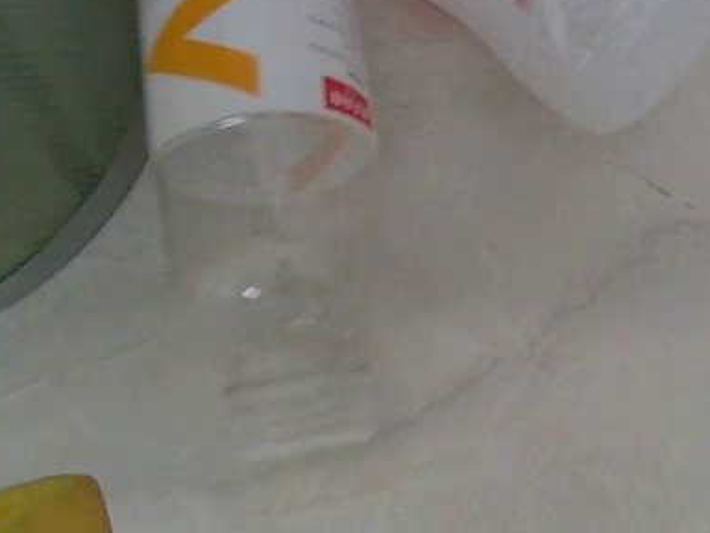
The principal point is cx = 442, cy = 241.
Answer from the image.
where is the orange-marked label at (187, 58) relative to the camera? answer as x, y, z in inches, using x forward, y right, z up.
(7.8, -2.7, 2.0)

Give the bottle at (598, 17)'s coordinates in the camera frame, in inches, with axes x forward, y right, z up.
(7.6, 1.6, 2.3)

